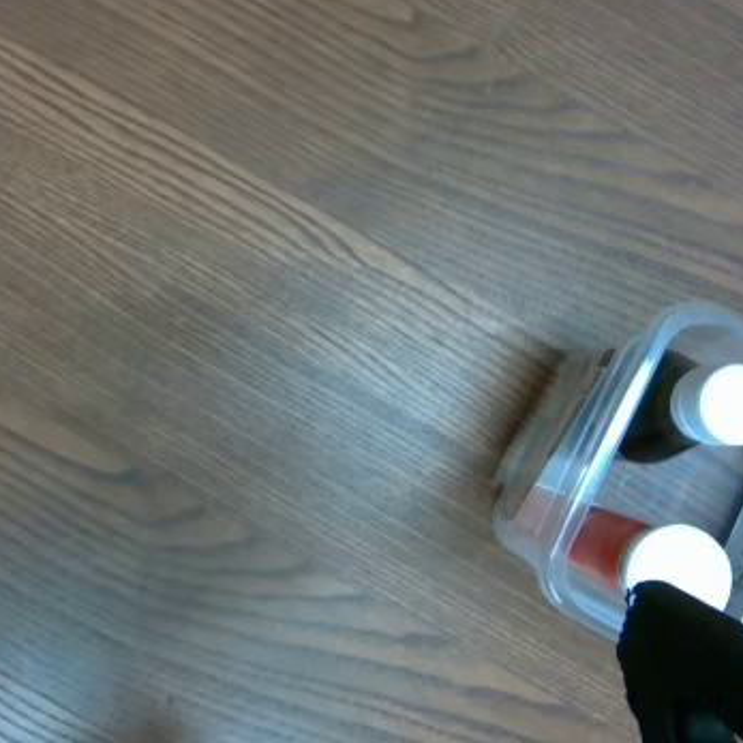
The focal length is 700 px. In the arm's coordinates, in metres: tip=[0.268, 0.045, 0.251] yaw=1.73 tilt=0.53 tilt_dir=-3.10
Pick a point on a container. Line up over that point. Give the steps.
Container: pixel (564, 478)
Spot straight below the gripper: (250, 460)
Gap right in the picture ≈ 0.126 m
Gap up in the picture ≈ -0.001 m
Picture right, in the arm's axes = (cos(yaw), sin(yaw)) = (cos(1.73), sin(1.73)) = (-0.159, 0.987)
Picture up, in the arm's axes = (-sin(yaw), cos(yaw)) = (-0.987, -0.159)
Move = gap right × picture right + gap up × picture up = 0.126 × (-0.159, 0.987) + (-0.001) × (-0.987, -0.159) = (-0.019, 0.125) m
Goal = tip + move = (0.268, 0.045) + (-0.019, 0.125) = (0.249, 0.170) m
Distance to move = √((-0.019)² + 0.125²) = 0.126 m
Lined up before moving (within 0.02 m)? 0.126 ≥ 0.02, so no
